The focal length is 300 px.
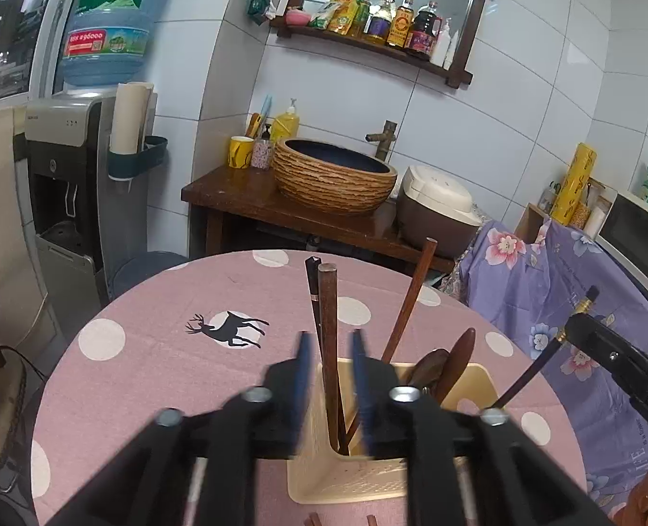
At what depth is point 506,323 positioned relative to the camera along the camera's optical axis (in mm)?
739

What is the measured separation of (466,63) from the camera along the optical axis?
818mm

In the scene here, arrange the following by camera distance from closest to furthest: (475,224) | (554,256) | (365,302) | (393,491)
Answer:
(393,491) → (365,302) → (475,224) → (554,256)

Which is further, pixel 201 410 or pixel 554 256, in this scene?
pixel 554 256

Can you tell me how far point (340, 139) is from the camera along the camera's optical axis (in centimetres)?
106.4

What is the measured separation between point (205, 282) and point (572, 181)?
4.204ft

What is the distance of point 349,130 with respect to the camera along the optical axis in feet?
3.416

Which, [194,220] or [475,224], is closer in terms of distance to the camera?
[475,224]

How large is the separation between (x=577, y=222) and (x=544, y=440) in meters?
0.980

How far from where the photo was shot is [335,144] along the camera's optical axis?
1008 mm

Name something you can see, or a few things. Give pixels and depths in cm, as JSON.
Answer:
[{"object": "woven-look basin", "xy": [335, 177], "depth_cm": 71.6}, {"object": "pink dotted tablecloth", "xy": [139, 374], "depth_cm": 27.2}, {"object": "brown wooden chopstick", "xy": [329, 326], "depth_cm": 11.6}, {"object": "cream utensil holder", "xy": [345, 484], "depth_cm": 16.6}]

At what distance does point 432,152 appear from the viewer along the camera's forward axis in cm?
105.1

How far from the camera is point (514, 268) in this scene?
2.368 feet

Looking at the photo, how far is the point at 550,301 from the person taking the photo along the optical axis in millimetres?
814

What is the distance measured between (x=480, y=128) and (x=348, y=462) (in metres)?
1.229

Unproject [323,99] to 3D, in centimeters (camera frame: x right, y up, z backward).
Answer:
(-0.6, 61.6, -99.1)

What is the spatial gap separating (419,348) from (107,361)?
0.444 metres

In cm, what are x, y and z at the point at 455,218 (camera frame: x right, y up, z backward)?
(32.3, 11.1, -67.1)
